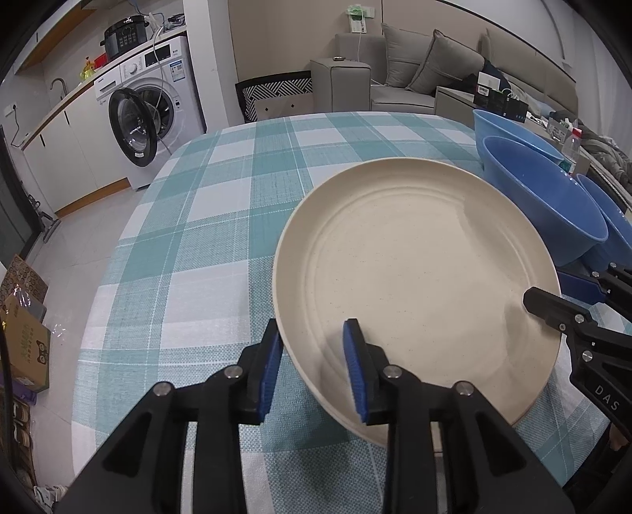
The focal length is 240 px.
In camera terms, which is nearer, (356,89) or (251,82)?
(356,89)

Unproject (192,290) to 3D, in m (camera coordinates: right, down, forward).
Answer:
(-0.103, 0.024, 0.185)

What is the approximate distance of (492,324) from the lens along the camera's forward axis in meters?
0.127

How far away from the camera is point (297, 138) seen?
374 mm

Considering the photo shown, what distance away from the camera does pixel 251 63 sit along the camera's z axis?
1227 millimetres

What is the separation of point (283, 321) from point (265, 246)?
0.118 m

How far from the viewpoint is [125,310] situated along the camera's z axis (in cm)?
17.3

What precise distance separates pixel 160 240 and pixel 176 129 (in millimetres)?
1208

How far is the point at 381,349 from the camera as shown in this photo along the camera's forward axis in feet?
0.309

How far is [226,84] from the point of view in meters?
1.044

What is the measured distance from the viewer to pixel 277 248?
0.131m

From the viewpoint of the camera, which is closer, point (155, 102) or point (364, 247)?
point (364, 247)

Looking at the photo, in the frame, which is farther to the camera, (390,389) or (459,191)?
(459,191)

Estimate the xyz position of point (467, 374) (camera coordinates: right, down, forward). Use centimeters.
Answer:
(9.2, 6.7, 11.2)

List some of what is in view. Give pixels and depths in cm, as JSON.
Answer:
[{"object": "grey sofa", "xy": [427, 67], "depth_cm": 92.7}, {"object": "teal checked tablecloth", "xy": [221, 222], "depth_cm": 24.1}, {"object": "large cream plate", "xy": [415, 277], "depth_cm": 15.0}, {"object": "washing machine", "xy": [150, 111], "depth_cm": 81.0}]

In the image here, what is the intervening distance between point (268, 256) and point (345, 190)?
0.085 meters

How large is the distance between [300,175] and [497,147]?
245mm

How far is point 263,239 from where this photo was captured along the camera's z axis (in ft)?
0.724
